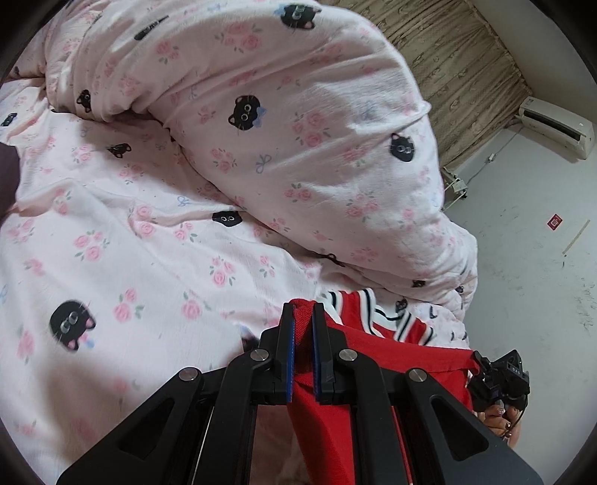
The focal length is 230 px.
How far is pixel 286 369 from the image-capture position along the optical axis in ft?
0.250

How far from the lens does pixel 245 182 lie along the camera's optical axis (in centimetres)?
20.4

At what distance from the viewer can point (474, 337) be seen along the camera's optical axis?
1.048 meters

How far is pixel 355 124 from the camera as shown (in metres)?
0.155

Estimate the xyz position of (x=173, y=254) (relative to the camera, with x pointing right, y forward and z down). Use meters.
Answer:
(-0.098, 0.161, 0.002)

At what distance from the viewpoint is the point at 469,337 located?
107.6cm

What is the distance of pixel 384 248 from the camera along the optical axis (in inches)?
8.43

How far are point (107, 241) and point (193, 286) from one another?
2.86 inches

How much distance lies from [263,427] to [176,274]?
0.125m

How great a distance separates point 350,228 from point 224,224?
12.0 centimetres

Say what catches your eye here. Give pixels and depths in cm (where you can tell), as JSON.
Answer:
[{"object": "bed", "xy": [149, 242], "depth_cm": 15.1}, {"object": "red jersey", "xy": [395, 354]}, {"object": "duvet", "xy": [299, 131], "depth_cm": 16.4}]

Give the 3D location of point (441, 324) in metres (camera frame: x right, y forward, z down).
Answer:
(0.315, 0.416, 0.158)

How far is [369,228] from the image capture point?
0.658 feet

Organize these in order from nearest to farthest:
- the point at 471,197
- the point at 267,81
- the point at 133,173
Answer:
the point at 267,81, the point at 133,173, the point at 471,197

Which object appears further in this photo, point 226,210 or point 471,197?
point 471,197

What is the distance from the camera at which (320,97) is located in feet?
0.475

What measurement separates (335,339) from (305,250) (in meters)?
0.159

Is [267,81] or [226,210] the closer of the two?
[267,81]
